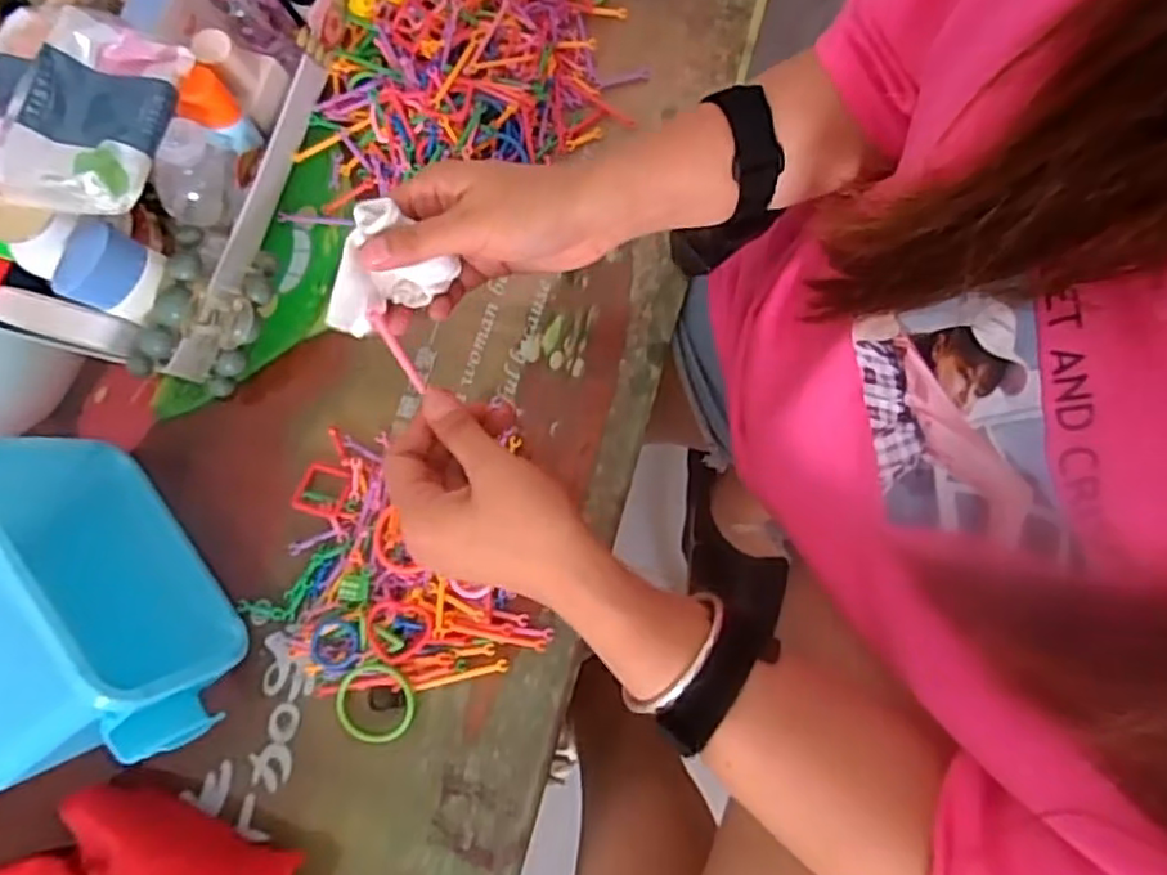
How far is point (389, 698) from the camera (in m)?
0.505
